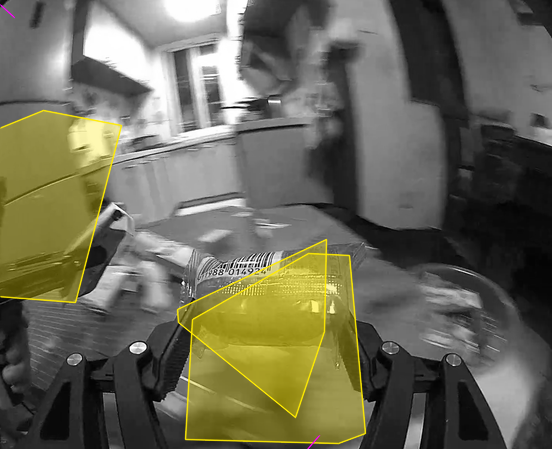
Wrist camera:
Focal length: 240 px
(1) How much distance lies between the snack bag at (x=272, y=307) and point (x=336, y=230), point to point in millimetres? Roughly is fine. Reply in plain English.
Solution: Between the snack bag at (x=272, y=307) and point (x=336, y=230), the distance is 477 mm.
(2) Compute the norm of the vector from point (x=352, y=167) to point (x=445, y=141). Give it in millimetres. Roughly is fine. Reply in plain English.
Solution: The segment joining point (x=352, y=167) and point (x=445, y=141) has a length of 705 mm.
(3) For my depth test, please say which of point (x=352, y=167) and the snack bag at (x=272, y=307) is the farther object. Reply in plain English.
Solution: Of point (x=352, y=167) and the snack bag at (x=272, y=307), the one farther from the camera is point (x=352, y=167).
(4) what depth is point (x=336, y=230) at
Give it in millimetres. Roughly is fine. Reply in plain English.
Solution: From the lens, point (x=336, y=230) is about 554 mm away.
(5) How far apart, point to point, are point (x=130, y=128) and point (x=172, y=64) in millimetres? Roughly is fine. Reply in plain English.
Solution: Point (x=172, y=64) lies at a distance from point (x=130, y=128) of about 1101 mm.
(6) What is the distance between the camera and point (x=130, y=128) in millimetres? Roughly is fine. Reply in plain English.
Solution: Relative to the camera, point (x=130, y=128) sits at a depth of 2469 mm.
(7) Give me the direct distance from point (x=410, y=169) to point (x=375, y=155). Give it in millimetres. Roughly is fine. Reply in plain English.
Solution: A straight line from point (x=410, y=169) to point (x=375, y=155) would be 268 mm long.
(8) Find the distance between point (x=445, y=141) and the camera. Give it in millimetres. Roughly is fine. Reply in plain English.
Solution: Point (x=445, y=141) is at a depth of 1117 mm.
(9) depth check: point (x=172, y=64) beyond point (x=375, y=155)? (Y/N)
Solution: Y
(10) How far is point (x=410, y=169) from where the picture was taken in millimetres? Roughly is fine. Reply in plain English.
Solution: By my estimate, point (x=410, y=169) is 1154 mm from the camera.
